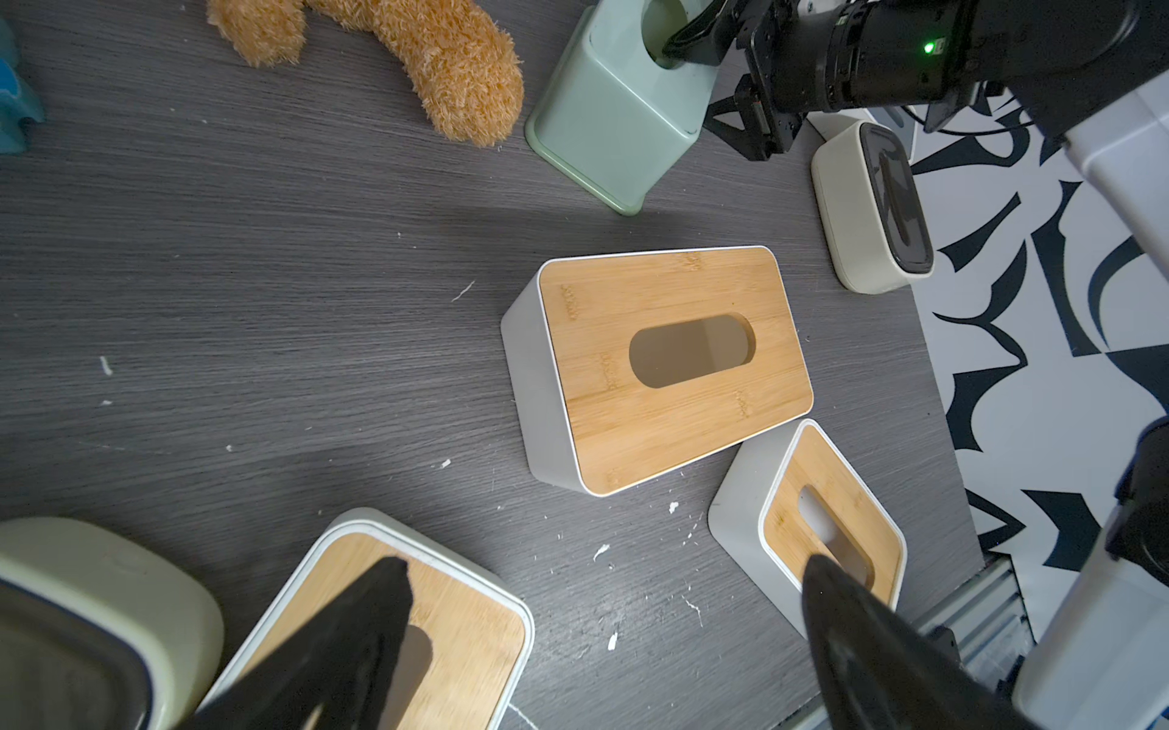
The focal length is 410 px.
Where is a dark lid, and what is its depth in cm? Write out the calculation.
Location: (886, 163)
Endpoints: (876, 124), (917, 273)
Size in pixels = sqrt((917 - 876)^2 + (273 - 124)^2) = 155 px
Actual size: about 18.9 cm
Depth = focal length * actual size / size in pixels = 410 * 18.9 / 155 = 50.0 cm
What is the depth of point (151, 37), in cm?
24.7
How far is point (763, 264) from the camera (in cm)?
32.3
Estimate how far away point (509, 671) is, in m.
0.21
